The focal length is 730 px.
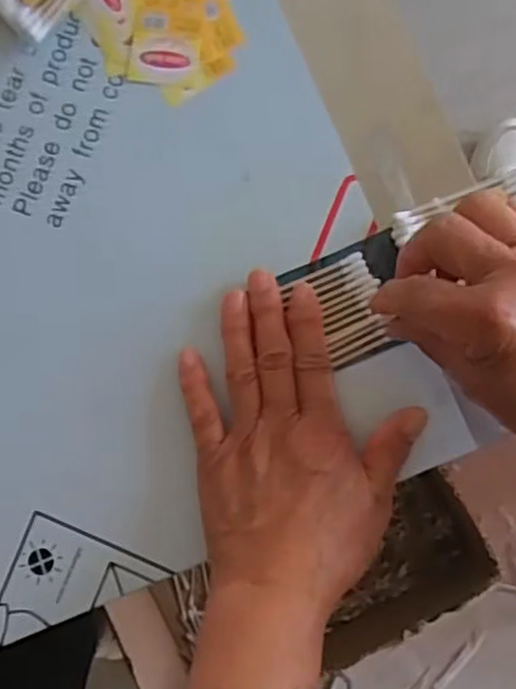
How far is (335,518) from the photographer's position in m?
0.336

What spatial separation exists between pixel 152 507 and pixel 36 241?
16.2 centimetres

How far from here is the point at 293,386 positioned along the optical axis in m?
0.369

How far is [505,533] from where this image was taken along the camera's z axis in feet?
2.563

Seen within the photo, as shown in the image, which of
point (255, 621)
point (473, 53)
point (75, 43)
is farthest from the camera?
point (473, 53)

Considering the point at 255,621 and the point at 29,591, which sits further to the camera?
the point at 29,591

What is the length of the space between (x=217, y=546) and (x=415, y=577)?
0.484 m

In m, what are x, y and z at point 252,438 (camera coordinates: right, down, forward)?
(-0.003, 0.047, 0.361)

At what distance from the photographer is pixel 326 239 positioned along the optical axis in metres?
0.396

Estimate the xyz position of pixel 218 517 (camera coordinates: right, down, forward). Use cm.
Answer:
(-1.9, 8.5, 35.4)

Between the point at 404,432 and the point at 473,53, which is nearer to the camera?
the point at 404,432

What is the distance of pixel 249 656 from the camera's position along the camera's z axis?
299 millimetres

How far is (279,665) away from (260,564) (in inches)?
1.77

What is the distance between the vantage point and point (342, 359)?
379 mm

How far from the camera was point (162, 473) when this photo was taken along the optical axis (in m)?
0.396

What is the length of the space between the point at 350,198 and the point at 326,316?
68mm

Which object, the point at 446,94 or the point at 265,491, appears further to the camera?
the point at 446,94

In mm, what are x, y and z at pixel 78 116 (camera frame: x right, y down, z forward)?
(-101, -128, 423)

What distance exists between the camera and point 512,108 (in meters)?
0.880

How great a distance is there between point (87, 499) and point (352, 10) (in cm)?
30.3

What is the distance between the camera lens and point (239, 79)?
16.32 inches

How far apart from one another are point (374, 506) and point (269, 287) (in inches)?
4.90

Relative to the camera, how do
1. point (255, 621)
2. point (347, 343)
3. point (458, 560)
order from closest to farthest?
point (255, 621) < point (347, 343) < point (458, 560)
